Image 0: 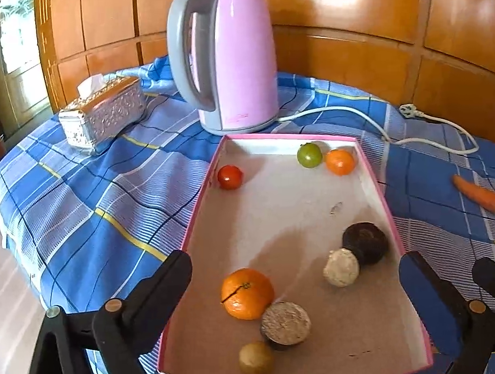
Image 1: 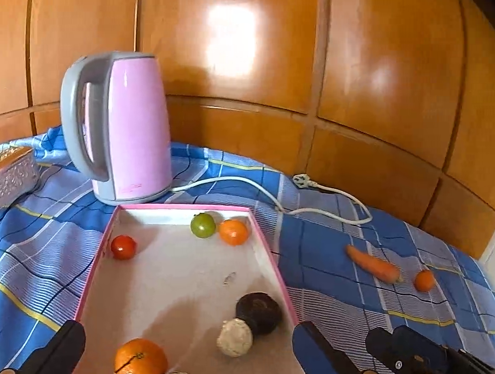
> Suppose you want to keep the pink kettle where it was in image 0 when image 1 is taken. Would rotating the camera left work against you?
No.
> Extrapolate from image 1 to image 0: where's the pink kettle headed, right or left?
Right.
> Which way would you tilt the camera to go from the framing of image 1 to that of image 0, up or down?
Down.
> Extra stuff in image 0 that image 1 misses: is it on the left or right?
Left.
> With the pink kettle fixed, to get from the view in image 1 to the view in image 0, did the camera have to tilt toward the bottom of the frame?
Yes.
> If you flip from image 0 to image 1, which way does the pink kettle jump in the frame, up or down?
Down.
